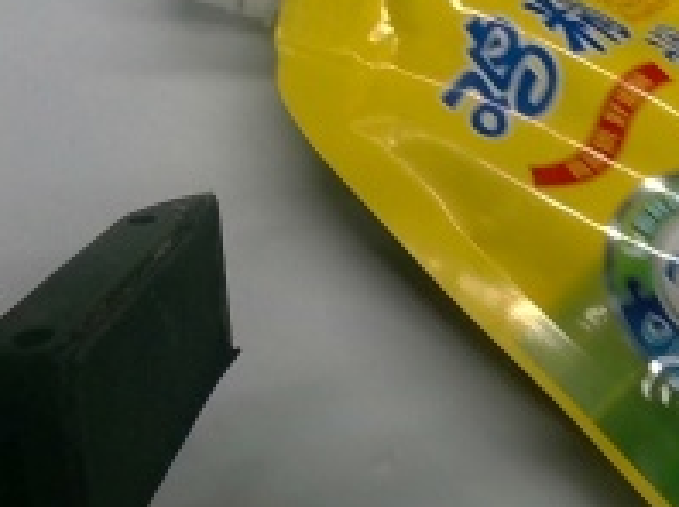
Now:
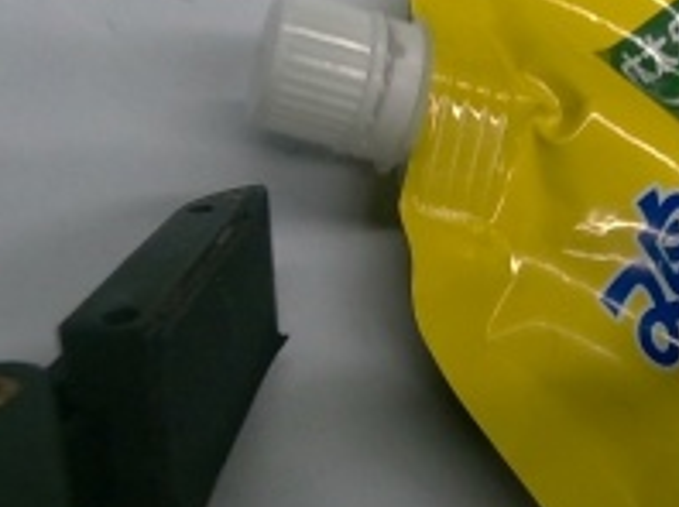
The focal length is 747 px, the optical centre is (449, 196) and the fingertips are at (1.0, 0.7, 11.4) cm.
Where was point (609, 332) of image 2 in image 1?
[447, 119]
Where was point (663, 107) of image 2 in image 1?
out of view
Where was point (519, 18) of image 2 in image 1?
out of view
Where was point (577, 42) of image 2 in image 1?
out of view
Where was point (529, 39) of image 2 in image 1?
out of view
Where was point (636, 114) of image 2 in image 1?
out of view
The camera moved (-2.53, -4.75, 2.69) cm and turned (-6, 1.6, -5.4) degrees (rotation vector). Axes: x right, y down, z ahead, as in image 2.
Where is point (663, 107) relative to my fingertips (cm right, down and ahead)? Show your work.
Match in image 1: out of view, so can't triangulate
Depth ≈ 11.2 cm
Right of the camera = (x - centre x) · depth / focal length = (663 - 449) · 11.2 / 747 = 3.2 cm
Down from the camera = (y - centre y) · depth / focal length = (107 - 196) · 11.2 / 747 = -1.3 cm
From the fingertips = (right, down, depth) - fingertips = (3.2, -1.3, 11.2) - (1.0, 0.7, 11.4) = (2.2, -2.0, -0.2) cm
Between the fingers? no
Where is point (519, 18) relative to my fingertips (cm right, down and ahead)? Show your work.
Match in image 1: out of view, so can't triangulate
Depth ≈ 11.2 cm
Right of the camera = (x - centre x) · depth / focal length = (519 - 449) · 11.2 / 747 = 1.0 cm
Down from the camera = (y - centre y) · depth / focal length = (18 - 196) · 11.2 / 747 = -2.7 cm
From the fingertips = (right, down, depth) - fingertips = (1.0, -2.7, 11.2) - (1.0, 0.7, 11.4) = (0.0, -3.4, -0.2) cm
Between the fingers? no
